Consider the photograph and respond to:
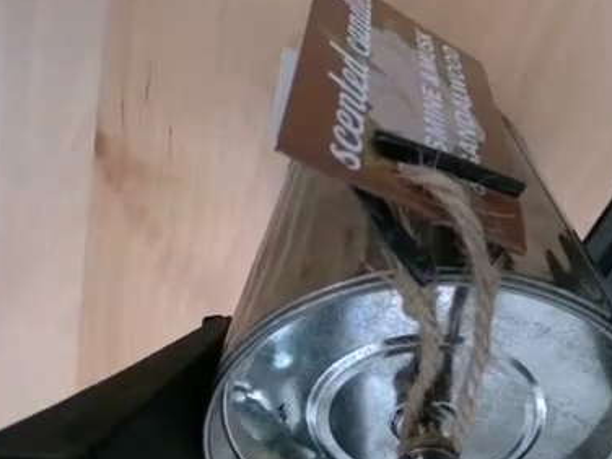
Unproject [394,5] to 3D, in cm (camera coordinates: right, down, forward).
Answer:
(2.2, -5.6, 13.2)

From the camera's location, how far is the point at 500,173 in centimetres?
9.1

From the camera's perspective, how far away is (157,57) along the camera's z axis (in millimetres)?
149

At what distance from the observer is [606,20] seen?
4.93 inches

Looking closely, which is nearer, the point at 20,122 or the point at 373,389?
the point at 373,389

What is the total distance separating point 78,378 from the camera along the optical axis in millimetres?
221

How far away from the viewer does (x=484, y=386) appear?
0.079 meters

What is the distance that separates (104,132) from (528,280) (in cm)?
13.3

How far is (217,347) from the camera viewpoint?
9.2 centimetres

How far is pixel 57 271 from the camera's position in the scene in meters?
0.192

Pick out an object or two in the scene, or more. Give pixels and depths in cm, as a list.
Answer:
- silver holder [435, 420]: 7.9 cm

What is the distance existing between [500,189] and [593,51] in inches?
2.72

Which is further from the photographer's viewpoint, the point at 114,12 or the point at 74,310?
the point at 74,310

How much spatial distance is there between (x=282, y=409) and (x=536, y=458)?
4.5cm

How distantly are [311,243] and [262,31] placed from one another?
7.9cm

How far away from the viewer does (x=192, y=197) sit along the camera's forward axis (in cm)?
17.0

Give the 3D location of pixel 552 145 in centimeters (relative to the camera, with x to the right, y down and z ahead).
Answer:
(7.0, -2.4, 14.3)
